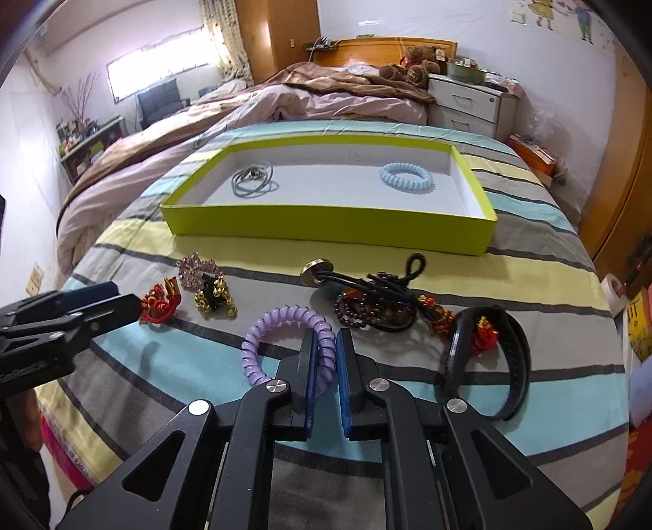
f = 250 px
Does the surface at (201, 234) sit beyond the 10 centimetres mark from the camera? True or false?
True.
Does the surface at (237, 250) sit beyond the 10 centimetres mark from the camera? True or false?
True.
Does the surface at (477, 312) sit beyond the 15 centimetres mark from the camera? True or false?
False.
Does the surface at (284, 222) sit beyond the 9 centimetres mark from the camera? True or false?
True.
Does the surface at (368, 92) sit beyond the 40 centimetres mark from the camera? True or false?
True.
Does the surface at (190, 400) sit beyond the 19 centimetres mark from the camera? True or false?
False.
